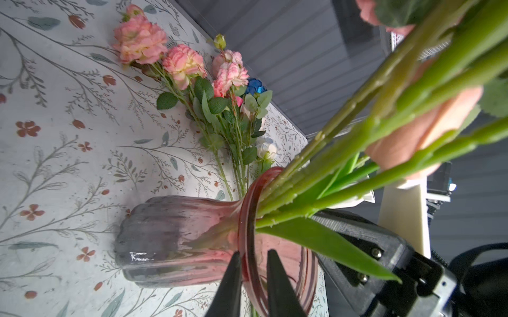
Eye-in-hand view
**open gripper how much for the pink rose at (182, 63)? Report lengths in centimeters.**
roughly 6.1 centimeters

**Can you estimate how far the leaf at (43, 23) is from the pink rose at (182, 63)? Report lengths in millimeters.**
roughly 155 millimeters

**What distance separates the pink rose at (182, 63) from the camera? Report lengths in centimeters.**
roughly 29.3 centimeters

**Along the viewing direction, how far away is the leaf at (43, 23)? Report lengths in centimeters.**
roughly 20.9 centimeters

